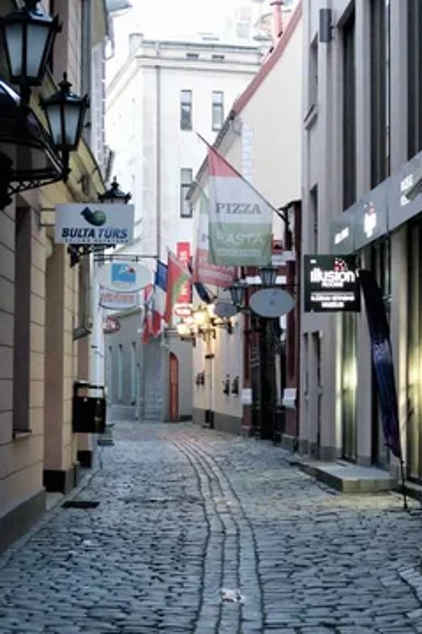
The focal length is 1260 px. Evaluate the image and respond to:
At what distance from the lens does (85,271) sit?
2196 cm

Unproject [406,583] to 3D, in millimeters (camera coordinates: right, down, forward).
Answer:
(1436, 1951, 9141)

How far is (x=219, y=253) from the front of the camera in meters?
24.5

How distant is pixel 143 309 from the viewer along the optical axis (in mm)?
51658

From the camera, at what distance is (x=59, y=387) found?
16446mm

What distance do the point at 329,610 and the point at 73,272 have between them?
10591 mm

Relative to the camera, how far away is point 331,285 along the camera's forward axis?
1895 cm

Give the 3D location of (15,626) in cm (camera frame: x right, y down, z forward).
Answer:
(-122, 192, 778)

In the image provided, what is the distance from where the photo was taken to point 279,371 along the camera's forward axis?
99.4 feet

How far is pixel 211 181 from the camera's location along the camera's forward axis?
24570mm

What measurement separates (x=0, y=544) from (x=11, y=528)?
575 millimetres

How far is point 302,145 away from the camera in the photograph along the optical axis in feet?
84.9

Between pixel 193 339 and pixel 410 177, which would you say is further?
pixel 193 339

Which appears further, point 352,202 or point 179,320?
point 179,320

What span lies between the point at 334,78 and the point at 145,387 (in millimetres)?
34226

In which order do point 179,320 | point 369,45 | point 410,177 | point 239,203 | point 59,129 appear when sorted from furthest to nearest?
point 179,320, point 239,203, point 369,45, point 410,177, point 59,129

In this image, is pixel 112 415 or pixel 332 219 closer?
pixel 332 219

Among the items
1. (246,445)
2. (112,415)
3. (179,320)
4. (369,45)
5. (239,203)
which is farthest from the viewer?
(112,415)

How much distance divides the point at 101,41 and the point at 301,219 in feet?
18.3

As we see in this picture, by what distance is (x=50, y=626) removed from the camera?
25.5 ft

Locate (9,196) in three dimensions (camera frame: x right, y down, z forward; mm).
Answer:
(-1752, -1042, 11143)

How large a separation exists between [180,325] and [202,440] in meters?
12.0

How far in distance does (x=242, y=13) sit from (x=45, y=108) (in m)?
51.2
